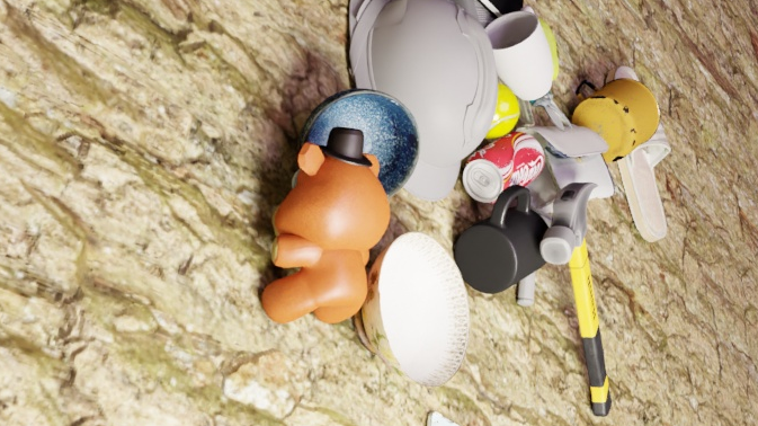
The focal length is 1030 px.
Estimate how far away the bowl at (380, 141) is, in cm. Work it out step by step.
Edge pixels: (313, 110), (413, 171)
Real size ≈ 11.0 cm
Apparent size = sqrt((413 - 313)^2 + (171 - 110)^2) = 117 px
Distance = focal length * real size / apparent size = 1030 * 11.0 / 117 = 96.8 cm
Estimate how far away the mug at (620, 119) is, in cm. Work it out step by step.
Edge pixels: (575, 125), (638, 80)
Real size ≈ 10.7 cm
Apparent size = sqrt((638 - 575)^2 + (125 - 80)^2) = 77 px
Distance = focal length * real size / apparent size = 1030 * 10.7 / 77 = 143.1 cm
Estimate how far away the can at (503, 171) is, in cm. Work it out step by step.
Edge pixels: (463, 187), (542, 147)
Real size ≈ 10.3 cm
Apparent size = sqrt((542 - 463)^2 + (187 - 147)^2) = 89 px
Distance = focal length * real size / apparent size = 1030 * 10.3 / 89 = 119.2 cm
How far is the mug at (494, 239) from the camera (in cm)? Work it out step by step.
Edge pixels: (461, 275), (543, 218)
Real size ≈ 10.9 cm
Apparent size = sqrt((543 - 461)^2 + (275 - 218)^2) = 100 px
Distance = focal length * real size / apparent size = 1030 * 10.9 / 100 = 112.3 cm
